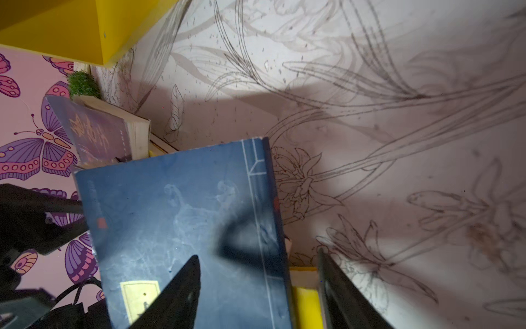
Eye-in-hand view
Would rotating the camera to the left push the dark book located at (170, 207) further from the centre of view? No
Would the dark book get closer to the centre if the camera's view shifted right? No
